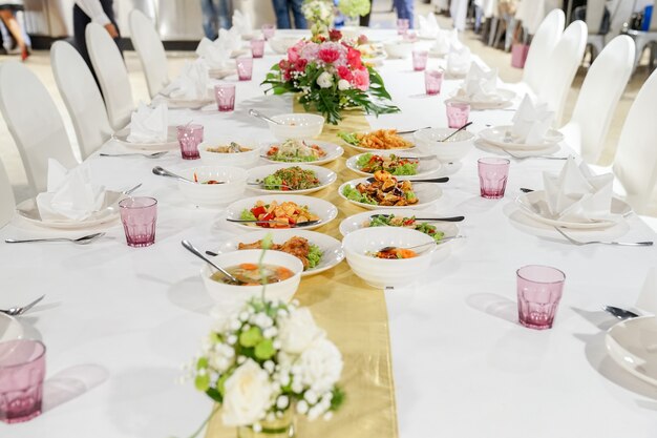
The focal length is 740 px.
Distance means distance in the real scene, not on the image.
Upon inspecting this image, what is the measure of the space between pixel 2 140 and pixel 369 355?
4626 mm

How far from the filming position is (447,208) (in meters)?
1.75

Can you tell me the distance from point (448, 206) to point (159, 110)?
3.20 ft

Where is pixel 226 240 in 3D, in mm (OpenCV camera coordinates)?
(-217, 45, 1562)

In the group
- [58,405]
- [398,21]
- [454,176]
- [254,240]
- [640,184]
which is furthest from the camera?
[398,21]

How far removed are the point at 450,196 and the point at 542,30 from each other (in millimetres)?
2278

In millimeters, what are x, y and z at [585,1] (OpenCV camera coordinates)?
(2559, -2166, 7348)

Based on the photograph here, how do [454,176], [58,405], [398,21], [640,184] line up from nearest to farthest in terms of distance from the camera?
1. [58,405]
2. [454,176]
3. [640,184]
4. [398,21]

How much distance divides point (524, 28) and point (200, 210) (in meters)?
6.57

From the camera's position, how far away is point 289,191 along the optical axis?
1.79m

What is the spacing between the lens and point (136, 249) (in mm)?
1519

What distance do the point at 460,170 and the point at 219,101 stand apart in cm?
104

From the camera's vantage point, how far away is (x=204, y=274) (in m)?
1.24

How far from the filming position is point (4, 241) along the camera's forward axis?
1.54 meters

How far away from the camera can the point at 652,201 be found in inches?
153

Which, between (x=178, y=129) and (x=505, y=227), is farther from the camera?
(x=178, y=129)

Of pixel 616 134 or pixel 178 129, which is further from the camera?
pixel 616 134

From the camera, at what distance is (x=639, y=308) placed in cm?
126

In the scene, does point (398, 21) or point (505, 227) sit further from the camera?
point (398, 21)

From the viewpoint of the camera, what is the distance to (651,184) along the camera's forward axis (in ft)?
7.83

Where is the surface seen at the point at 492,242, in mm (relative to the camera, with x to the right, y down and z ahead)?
(347, 49, 1559)

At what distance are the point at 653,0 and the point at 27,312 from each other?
22.9 feet

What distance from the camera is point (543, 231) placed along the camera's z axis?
1.62m
